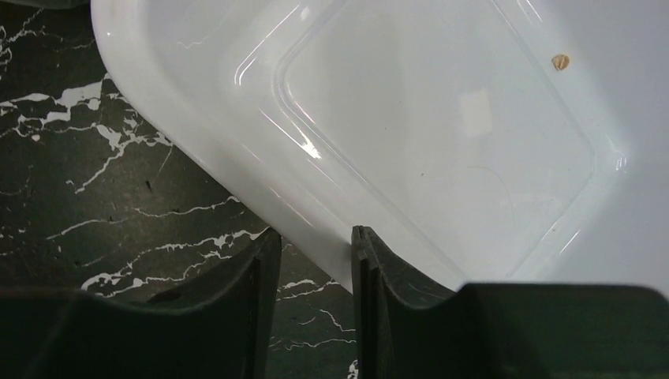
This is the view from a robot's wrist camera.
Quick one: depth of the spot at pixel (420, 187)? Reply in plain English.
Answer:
In this image, the depth of the spot at pixel (420, 187) is roughly 11.7 inches.
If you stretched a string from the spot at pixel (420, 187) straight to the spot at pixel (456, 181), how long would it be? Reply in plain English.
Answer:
Going straight from the spot at pixel (420, 187) to the spot at pixel (456, 181) covers 1.4 inches.
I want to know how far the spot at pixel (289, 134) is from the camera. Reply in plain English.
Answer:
The scene depth at the spot at pixel (289, 134) is 10.4 inches.
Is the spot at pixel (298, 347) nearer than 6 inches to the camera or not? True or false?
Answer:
false
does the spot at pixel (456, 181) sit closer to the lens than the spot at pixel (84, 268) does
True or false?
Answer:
false
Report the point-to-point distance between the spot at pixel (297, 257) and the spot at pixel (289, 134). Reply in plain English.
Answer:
The distance from the spot at pixel (297, 257) to the spot at pixel (289, 134) is 4.1 inches.
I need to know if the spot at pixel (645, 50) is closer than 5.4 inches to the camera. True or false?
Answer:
false
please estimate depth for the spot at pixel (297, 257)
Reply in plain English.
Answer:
Looking through the camera, the spot at pixel (297, 257) is about 11.6 inches away.
